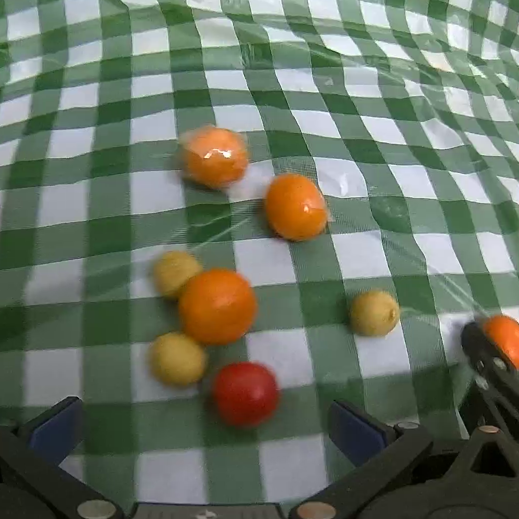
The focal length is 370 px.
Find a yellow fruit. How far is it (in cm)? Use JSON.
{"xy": [178, 361], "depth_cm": 17.3}
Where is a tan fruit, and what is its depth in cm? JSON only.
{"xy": [374, 309], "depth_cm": 17.9}
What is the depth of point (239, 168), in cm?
20.8
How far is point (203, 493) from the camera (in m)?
0.162
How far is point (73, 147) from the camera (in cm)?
23.5
